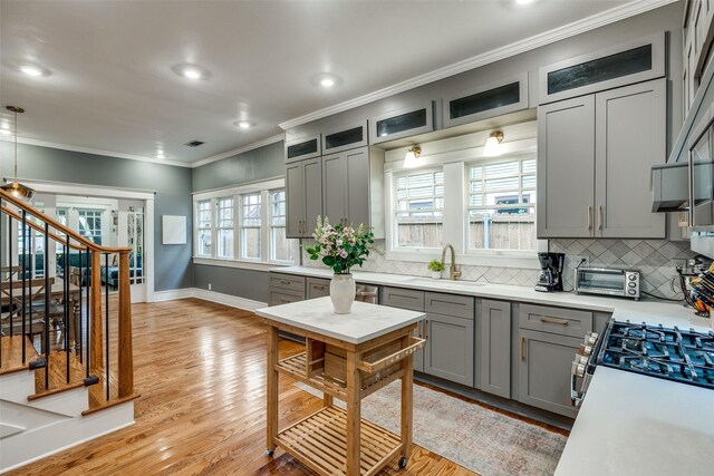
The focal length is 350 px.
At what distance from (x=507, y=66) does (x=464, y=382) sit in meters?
2.66

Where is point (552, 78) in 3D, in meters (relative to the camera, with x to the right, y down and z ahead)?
(1.48, -1.20, 2.67)

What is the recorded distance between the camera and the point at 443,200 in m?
3.67

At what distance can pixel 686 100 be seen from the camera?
2074 mm

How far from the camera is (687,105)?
2.06 meters

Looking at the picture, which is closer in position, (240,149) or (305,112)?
(305,112)

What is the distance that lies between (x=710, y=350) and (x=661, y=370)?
406 mm

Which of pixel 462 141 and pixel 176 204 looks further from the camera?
pixel 176 204

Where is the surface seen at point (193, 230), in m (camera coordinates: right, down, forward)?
(-3.51, -0.17, 7.62)

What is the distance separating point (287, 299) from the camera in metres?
4.48

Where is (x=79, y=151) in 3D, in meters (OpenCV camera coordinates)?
(-4.79, -1.50, 6.13)

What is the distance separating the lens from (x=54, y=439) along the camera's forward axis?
2.27 meters

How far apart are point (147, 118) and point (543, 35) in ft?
15.3

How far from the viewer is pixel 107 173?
6449mm

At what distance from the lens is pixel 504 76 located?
2.99 meters

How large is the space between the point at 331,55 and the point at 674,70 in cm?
243

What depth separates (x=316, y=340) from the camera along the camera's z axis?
1968mm

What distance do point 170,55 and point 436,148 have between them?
102 inches

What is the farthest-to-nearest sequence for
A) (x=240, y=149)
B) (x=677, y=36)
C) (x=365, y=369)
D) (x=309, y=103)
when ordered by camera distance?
(x=240, y=149) → (x=309, y=103) → (x=677, y=36) → (x=365, y=369)

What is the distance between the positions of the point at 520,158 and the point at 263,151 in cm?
415

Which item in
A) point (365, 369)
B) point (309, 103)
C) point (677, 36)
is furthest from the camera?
point (309, 103)

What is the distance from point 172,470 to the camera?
2.07 metres

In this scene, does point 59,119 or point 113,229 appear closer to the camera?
point 59,119
